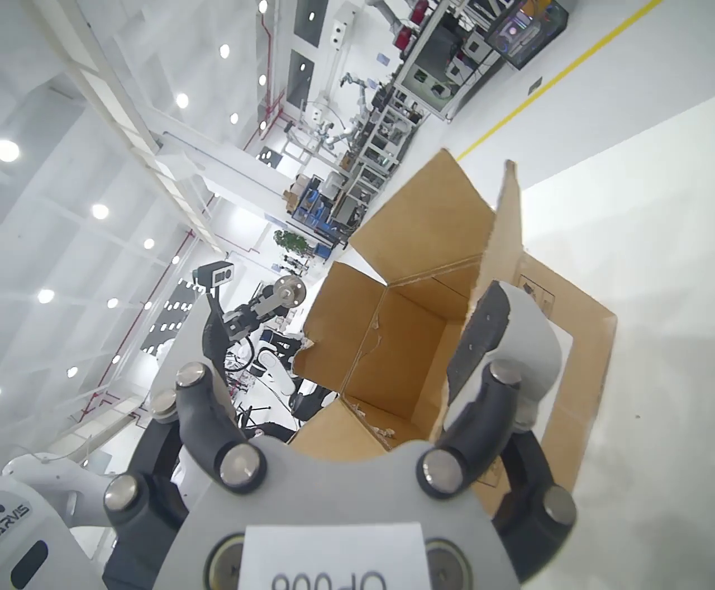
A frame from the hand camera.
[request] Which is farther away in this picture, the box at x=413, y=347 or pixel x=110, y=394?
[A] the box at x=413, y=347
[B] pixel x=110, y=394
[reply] [B] pixel x=110, y=394
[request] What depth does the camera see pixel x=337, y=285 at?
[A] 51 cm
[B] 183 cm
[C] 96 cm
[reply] [A] 51 cm
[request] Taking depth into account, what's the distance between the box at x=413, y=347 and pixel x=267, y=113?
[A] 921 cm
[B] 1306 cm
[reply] [A] 921 cm
